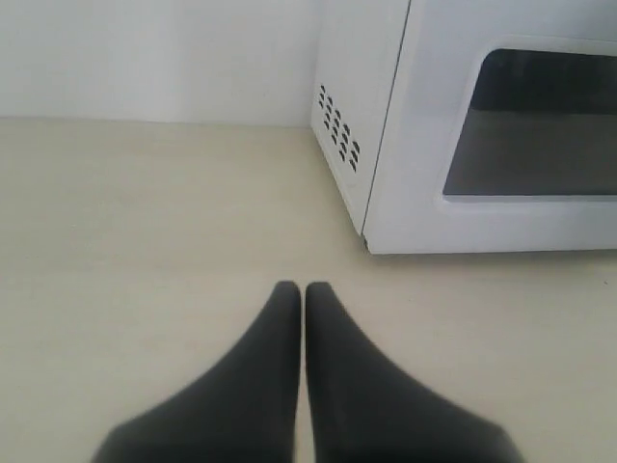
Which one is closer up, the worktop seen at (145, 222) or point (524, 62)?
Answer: point (524, 62)
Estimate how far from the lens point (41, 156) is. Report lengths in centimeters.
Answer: 54.7 cm
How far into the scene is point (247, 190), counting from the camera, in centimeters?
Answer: 52.8 cm
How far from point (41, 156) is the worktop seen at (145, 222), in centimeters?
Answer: 18.5 cm
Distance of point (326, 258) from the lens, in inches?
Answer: 17.4 in
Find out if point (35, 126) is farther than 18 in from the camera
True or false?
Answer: true
